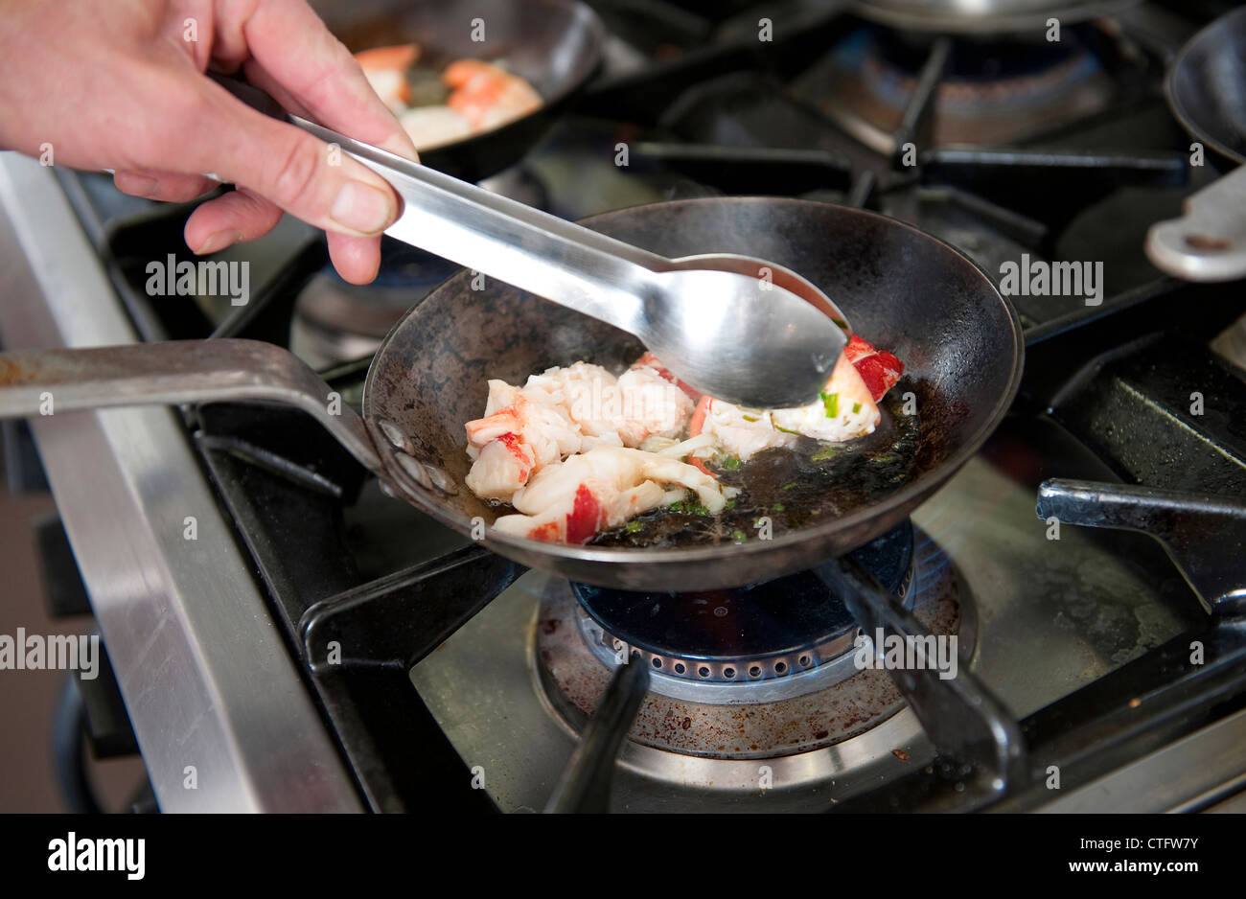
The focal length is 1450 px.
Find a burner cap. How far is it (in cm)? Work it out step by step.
Location: (744, 620)
Endpoints: (605, 643), (906, 590)
Span in the image = √((906 - 605)² + (643 - 590)²) = 306 px
True span ≈ 9.9 cm
Distance = focal length · true span / span in the image = 1450 · 9.9 / 306 = 46.9 cm
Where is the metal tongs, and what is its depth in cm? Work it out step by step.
Location: (617, 280)
Endpoints: (213, 76), (831, 365)
Span in the image = √((831 - 213)² + (365 - 76)²) = 682 px
True span ≈ 22.6 cm
Distance = focal length · true span / span in the image = 1450 · 22.6 / 682 = 48.0 cm
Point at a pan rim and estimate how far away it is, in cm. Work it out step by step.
Location: (781, 540)
Endpoints: (403, 495), (1021, 375)
Span in the image = √((1021 - 403)² + (495 - 375)²) = 630 px
True span ≈ 17.9 cm
Distance = focal length · true span / span in the image = 1450 · 17.9 / 630 = 41.2 cm
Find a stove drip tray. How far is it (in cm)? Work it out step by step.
Location: (739, 656)
Endpoints: (541, 679), (971, 631)
Span in the image = √((971 - 541)² + (679 - 631)²) = 433 px
True span ≈ 13.9 cm
Distance = focal length · true span / span in the image = 1450 · 13.9 / 433 = 46.5 cm
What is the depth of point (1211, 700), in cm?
42.5
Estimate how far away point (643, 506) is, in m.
0.486
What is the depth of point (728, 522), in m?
0.483
